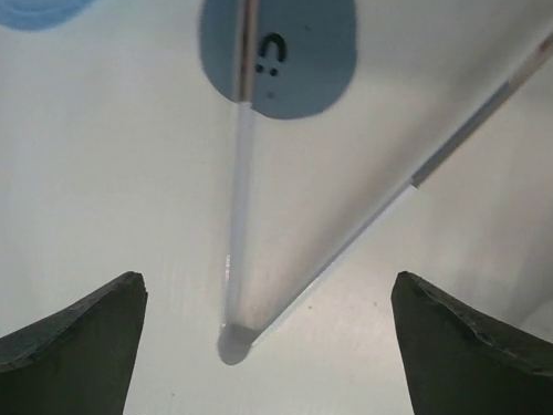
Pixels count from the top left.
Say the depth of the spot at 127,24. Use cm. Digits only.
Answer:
26.5
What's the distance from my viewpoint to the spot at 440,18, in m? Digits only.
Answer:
0.227
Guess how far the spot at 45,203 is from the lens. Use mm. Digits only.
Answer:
305
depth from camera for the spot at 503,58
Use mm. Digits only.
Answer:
224
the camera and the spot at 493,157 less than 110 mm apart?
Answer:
nope
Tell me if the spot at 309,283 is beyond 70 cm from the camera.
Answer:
nope
